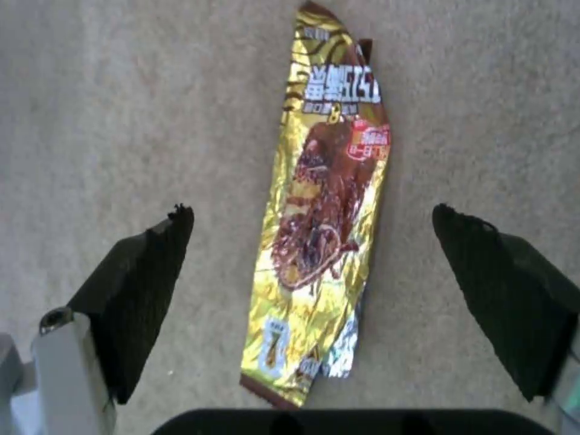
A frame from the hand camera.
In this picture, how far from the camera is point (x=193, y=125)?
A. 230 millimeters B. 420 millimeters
A

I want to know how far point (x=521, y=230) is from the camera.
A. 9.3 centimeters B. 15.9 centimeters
B

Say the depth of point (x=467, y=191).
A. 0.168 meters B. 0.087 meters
A

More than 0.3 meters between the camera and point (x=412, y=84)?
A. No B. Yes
A

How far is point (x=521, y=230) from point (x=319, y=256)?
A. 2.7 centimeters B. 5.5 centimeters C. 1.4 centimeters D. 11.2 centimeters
D

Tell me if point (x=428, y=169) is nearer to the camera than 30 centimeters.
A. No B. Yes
B

